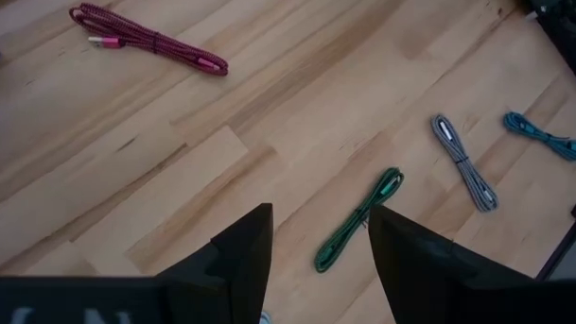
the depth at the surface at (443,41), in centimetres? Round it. About 47 centimetres from the camera.
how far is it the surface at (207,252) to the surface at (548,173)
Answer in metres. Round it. Estimated: 0.62 metres.
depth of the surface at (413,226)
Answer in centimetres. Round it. About 9 centimetres from the camera.
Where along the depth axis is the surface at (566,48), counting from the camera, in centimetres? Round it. Estimated at 52 centimetres.
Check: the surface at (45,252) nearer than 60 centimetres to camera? Yes
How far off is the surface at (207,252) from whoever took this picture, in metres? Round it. Somewhere near 0.07 metres.
